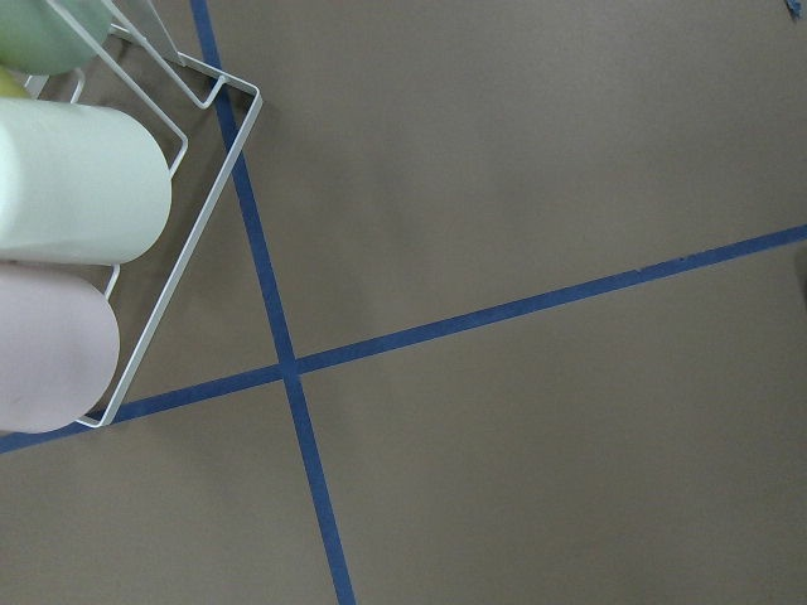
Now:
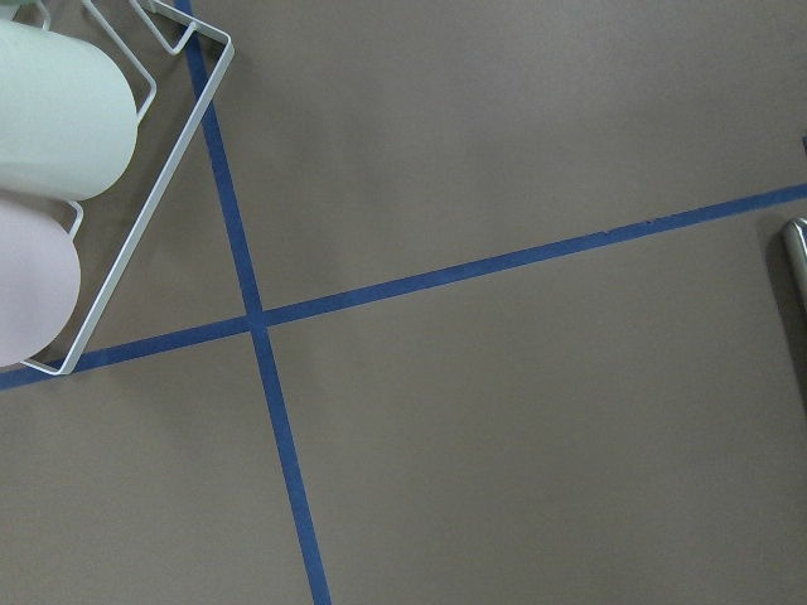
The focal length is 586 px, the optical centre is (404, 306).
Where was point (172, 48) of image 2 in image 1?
[201, 102]
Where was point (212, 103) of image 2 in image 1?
[242, 154]
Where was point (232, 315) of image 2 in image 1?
[265, 364]
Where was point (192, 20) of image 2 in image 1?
[221, 74]
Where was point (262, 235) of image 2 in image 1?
[293, 283]
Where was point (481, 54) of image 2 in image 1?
[507, 94]
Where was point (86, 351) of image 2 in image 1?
[124, 402]
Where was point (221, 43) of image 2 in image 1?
[250, 94]
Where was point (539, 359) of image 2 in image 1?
[572, 402]
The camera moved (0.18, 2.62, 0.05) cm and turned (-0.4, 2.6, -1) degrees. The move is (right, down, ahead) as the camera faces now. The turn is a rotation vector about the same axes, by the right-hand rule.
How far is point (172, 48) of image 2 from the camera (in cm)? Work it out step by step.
In image 1: (201, 102)
Lens distortion: small
Without the rotation = (201, 102) rotated by (0.4, -2.6, 1) degrees = (174, 90)
Shift in y = 90 − 48 = 42 px
Pixels from centre = 90 − 306 = -216 px
Depth = (focal length × move down − pixels from centre × move ahead) / shift = (586 × 2.62 − (-216) × 0.05) / 42 = (1535.32 − (-10.8)) / 42 = 1546.12 / 42 = 36.8 cm
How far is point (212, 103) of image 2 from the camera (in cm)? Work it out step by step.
In image 1: (242, 154)
Lens distortion: small
Without the rotation = (242, 154) rotated by (0.4, -2.6, 1) degrees = (215, 144)
Shift in y = 144 − 103 = 41 px
Pixels from centre = 144 − 306 = -162 px
Depth = (focal length × move down − pixels from centre × move ahead) / shift = (586 × 2.62 − (-162) × 0.05) / 41 = (1535.32 − (-8.1)) / 41 = 1543.42 / 41 = 37.6 cm
